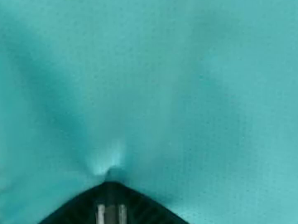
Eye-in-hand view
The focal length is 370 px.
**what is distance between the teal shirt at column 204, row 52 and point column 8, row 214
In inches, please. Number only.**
3.3

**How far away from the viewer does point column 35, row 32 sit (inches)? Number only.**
4.2

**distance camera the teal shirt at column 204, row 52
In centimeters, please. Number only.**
11.8

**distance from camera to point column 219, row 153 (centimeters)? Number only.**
13.1

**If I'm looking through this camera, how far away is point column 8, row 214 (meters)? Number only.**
0.125

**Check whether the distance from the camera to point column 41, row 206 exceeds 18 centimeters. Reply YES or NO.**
NO

